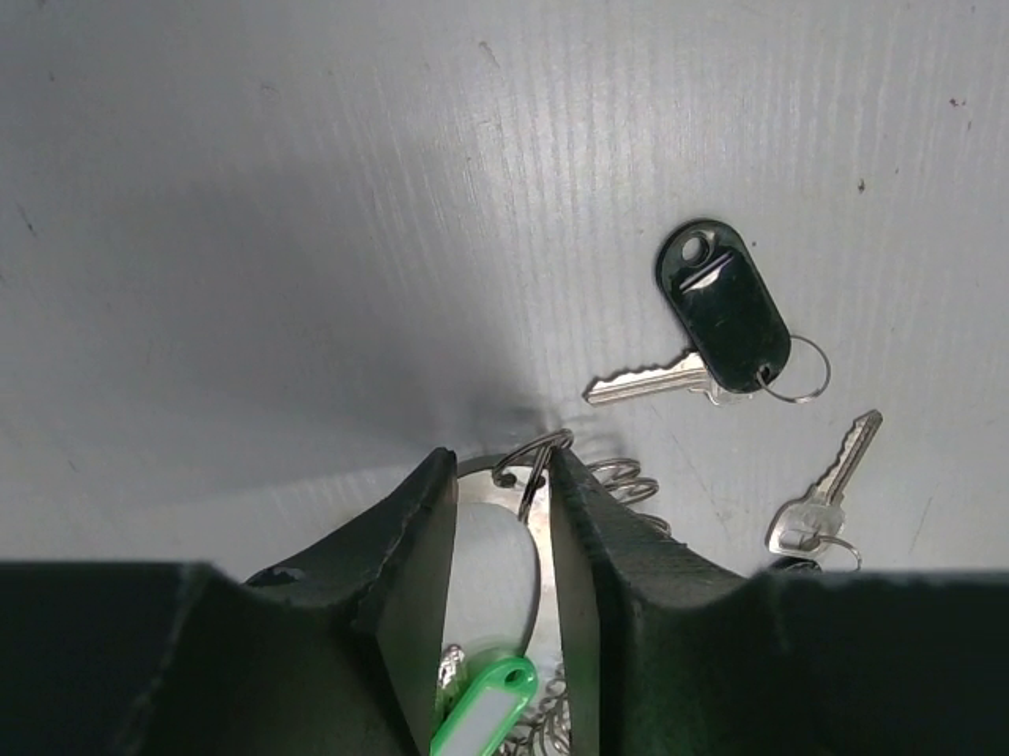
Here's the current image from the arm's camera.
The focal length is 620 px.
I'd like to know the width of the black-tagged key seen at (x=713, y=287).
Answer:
2.2 cm
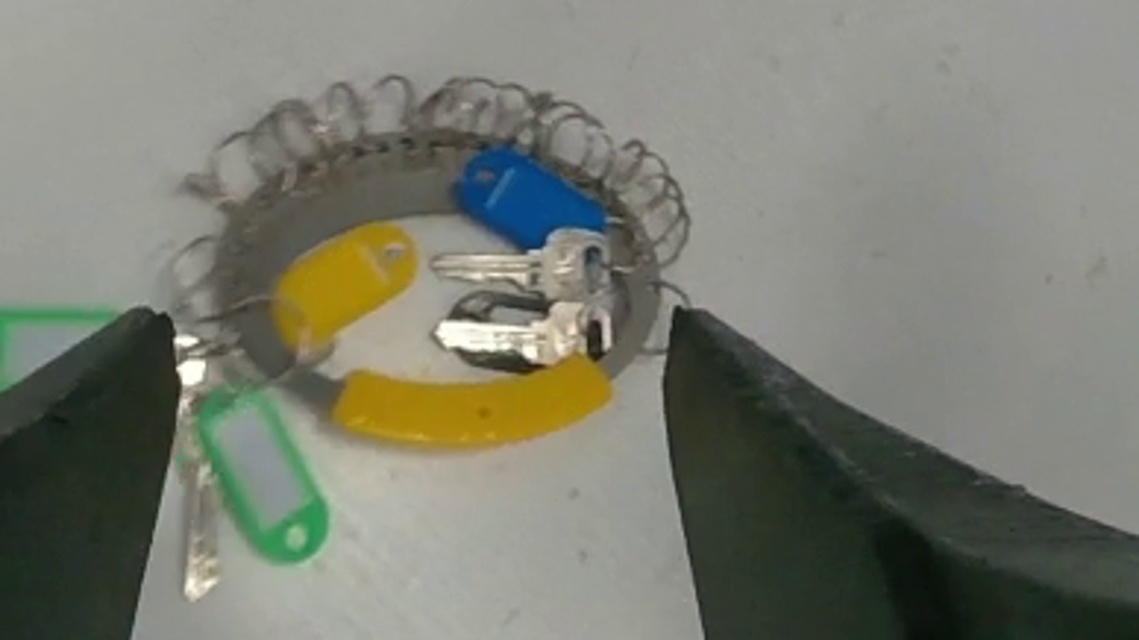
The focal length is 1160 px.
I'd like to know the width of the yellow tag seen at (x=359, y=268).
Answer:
2.1 cm
